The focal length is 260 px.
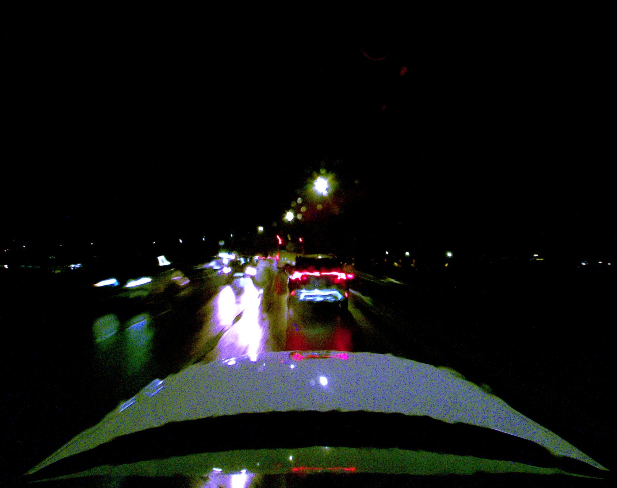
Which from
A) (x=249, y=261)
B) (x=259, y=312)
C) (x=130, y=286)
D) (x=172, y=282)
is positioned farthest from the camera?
(x=249, y=261)

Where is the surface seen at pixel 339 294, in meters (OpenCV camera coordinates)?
(0.77, 1.23, 6.37)

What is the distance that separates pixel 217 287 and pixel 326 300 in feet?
23.1

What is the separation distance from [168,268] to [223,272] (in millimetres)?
6102

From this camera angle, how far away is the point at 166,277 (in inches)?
365

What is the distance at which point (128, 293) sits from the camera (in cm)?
817

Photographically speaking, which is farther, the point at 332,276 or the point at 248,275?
the point at 248,275

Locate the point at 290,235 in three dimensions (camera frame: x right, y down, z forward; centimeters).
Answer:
(-158, -72, 2278)

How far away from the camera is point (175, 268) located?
9.88 metres

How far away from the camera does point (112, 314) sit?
8033 millimetres

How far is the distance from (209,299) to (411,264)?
9.62 metres

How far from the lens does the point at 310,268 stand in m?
6.42

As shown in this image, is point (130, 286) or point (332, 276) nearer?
point (332, 276)

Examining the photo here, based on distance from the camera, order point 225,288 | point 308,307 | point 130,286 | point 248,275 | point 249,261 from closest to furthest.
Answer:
point 308,307 < point 130,286 < point 225,288 < point 248,275 < point 249,261

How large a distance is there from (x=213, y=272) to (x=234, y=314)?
1715cm

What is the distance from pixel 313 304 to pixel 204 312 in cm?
290

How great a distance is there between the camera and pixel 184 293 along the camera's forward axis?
10.3m

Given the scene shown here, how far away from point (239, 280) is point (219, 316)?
8.90m

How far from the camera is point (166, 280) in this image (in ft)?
30.1

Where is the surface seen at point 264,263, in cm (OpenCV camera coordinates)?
(-975, 424, 5731)

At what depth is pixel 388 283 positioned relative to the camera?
322 inches

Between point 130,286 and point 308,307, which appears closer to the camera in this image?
point 308,307

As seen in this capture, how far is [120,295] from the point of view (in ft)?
26.6
